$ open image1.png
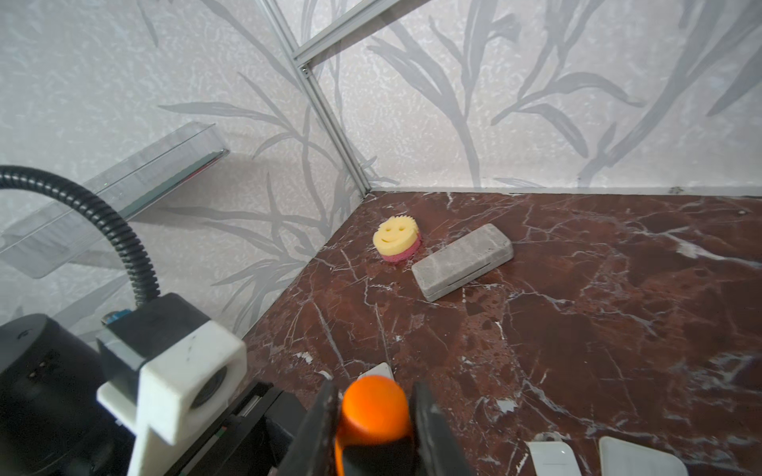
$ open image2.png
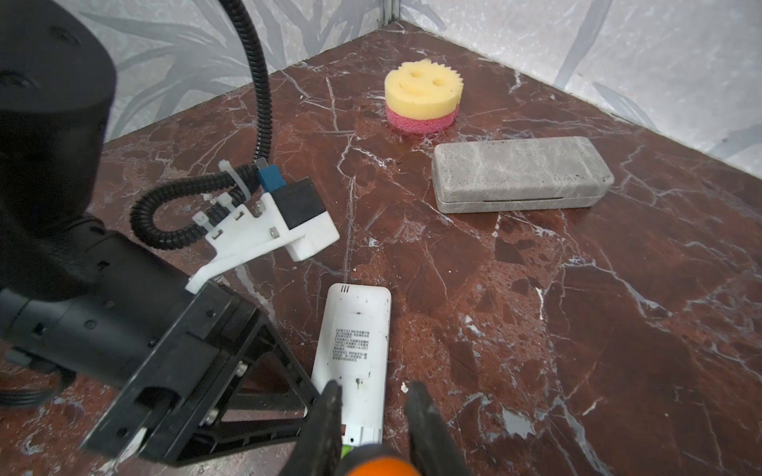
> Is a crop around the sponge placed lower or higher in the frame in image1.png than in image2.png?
lower
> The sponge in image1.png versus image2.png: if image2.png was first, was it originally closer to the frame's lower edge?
no
